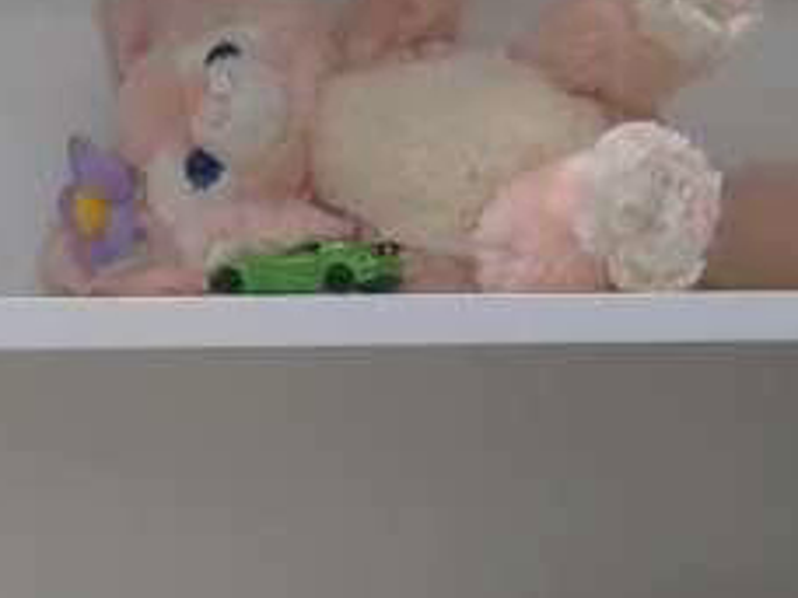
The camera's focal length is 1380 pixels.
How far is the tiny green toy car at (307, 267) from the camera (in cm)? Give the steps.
Physical size ≈ 7.6 cm
Edges: (218, 267), (400, 267)
Apparent size = 400 − 218 = 182 px
Distance from the camera = focal length × physical size ÷ apparent size = 1380 × 7.6 ÷ 182 = 57.6 cm
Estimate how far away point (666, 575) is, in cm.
75.0
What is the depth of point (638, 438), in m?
0.745
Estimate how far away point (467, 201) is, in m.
0.595
